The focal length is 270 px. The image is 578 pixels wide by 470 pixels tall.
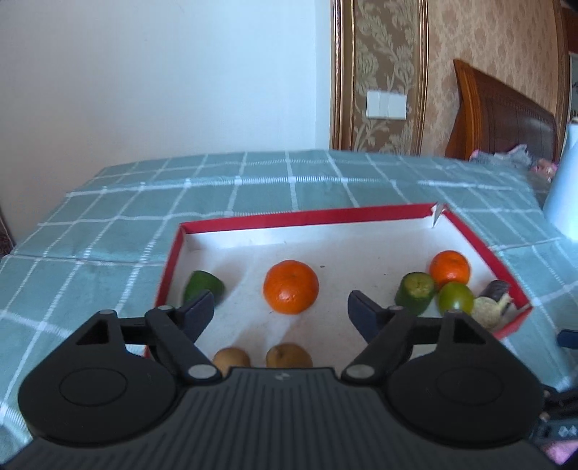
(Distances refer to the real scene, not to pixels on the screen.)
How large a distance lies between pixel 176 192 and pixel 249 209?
14.0 centimetres

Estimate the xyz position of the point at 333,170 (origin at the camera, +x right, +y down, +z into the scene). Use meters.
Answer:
(0.096, -0.106, 0.479)

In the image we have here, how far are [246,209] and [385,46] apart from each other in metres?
0.730

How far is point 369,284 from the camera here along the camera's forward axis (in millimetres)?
235

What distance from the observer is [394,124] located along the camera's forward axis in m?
0.815

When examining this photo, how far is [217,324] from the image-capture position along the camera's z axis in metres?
0.199

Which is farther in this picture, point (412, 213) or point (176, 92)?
point (176, 92)

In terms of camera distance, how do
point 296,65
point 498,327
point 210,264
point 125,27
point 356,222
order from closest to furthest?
1. point 498,327
2. point 210,264
3. point 356,222
4. point 125,27
5. point 296,65

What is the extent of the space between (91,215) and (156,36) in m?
0.541

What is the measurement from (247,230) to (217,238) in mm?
34

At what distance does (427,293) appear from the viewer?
18.7 cm

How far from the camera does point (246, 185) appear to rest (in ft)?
1.411

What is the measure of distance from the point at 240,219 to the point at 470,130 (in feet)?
3.474

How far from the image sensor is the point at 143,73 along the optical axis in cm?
58.6

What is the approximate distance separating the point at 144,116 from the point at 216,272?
0.630 meters

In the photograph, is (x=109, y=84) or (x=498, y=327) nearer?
(x=498, y=327)

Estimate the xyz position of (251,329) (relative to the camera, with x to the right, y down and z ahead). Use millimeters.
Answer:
(-23, 77, 196)

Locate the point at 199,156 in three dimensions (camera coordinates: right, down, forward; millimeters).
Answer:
(-182, -162, 568)

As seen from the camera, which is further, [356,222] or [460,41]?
[460,41]

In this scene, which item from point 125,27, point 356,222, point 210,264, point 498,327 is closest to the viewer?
point 498,327

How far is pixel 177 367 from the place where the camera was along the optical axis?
61 millimetres

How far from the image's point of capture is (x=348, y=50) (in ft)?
2.092

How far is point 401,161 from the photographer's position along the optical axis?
552 mm
